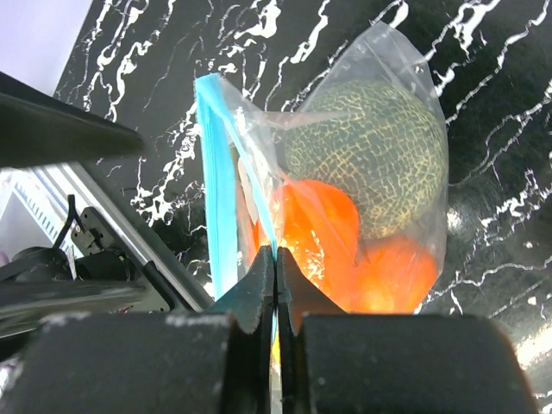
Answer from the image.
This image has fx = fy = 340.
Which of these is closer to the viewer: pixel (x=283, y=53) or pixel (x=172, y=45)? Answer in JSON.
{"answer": "pixel (x=283, y=53)"}
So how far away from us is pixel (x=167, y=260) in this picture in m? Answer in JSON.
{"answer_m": 0.449}
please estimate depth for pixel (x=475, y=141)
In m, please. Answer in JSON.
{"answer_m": 0.287}
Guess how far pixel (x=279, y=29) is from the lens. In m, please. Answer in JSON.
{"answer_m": 0.344}
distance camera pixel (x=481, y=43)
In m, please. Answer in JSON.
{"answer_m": 0.276}
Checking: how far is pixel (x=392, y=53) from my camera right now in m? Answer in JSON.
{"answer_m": 0.302}
